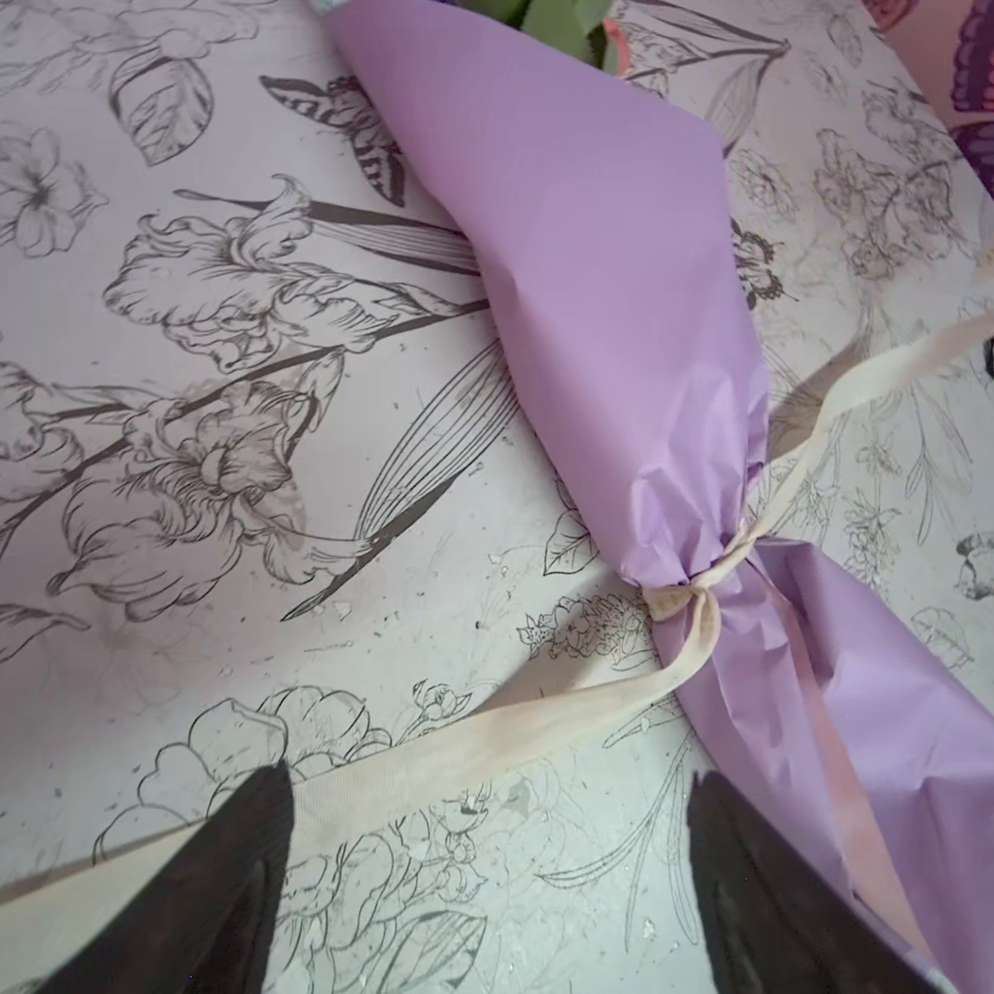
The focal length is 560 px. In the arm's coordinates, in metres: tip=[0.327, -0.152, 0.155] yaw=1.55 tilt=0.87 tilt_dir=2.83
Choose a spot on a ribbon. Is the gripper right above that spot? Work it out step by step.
Ribbon: at (455, 744)
Where the gripper would land: (363, 749)
Error right in the image ≈ 0.037 m
Error up in the image ≈ 0.001 m
Image right, in the arm's axes = (cos(yaw), sin(yaw)) = (cos(1.55), sin(1.55)) = (0.021, 1.000)
Image up, in the arm's axes = (-sin(yaw), cos(yaw)) = (-1.000, 0.021)
Move = error right × image right + error up × image up = 0.037 × (0.021, 1.000) + 0.001 × (-1.000, 0.021) = (0.000, 0.037) m
Goal = tip + move = (0.327, -0.152) + (0.000, 0.037) = (0.327, -0.115) m
Length of the move = √(0.000² + 0.037²) = 0.037 m
Lined up (within 0.02 m)? 0.037 ≥ 0.02, so no
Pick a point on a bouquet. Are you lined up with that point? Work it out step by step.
Bouquet: at (583, 258)
Where the gripper would land: (363, 749)
Error right in the image ≈ 0.069 m
Error up in the image ≈ 0.182 m
Image right, in the arm's axes = (cos(yaw), sin(yaw)) = (cos(1.55), sin(1.55)) = (0.021, 1.000)
Image up, in the arm's axes = (-sin(yaw), cos(yaw)) = (-1.000, 0.021)
Move = error right × image right + error up × image up = 0.069 × (0.021, 1.000) + 0.182 × (-1.000, 0.021) = (-0.181, 0.073) m
Goal = tip + move = (0.327, -0.152) + (-0.181, 0.073) = (0.146, -0.079) m
Length of the move = √((-0.181)² + 0.073²) = 0.195 m
Lined up (within 0.02 m)? 0.195 ≥ 0.02, so no
